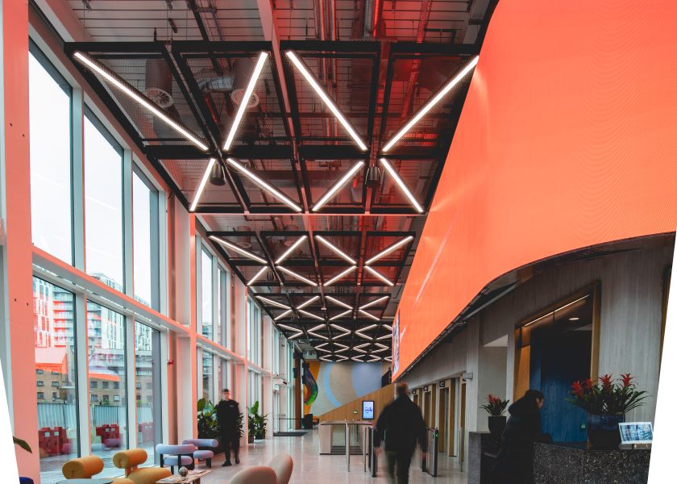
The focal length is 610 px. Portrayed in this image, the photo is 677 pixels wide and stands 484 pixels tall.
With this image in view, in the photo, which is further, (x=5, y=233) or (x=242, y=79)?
(x=242, y=79)

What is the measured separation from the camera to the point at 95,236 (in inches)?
316

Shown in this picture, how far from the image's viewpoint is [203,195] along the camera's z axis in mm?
11719

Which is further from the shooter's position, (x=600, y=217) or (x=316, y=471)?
(x=316, y=471)

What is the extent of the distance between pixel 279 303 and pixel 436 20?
15961 mm

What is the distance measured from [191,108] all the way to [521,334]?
5.06 metres

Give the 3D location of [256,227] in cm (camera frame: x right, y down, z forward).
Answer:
(-184, -32, 1379)

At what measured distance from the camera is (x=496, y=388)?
32.8 ft

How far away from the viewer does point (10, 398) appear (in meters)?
4.89

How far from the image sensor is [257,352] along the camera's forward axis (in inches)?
933

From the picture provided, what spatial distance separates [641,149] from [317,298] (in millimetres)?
16405

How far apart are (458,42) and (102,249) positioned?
17.5 feet

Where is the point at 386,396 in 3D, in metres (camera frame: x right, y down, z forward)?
(2.63, 8.46, 33.59)

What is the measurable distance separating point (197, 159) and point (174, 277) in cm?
356

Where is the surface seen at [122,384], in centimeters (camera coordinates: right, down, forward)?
(-322, 212, 912)

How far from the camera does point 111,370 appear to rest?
864 cm

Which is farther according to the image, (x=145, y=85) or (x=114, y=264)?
(x=114, y=264)

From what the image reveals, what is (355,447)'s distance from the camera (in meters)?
16.5

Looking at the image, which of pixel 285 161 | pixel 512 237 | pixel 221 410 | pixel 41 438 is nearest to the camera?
pixel 512 237

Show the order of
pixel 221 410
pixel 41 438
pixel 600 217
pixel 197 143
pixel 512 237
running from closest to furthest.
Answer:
pixel 600 217
pixel 512 237
pixel 41 438
pixel 197 143
pixel 221 410

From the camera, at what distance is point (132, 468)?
790cm

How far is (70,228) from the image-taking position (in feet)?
23.9

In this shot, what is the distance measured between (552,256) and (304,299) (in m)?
17.6
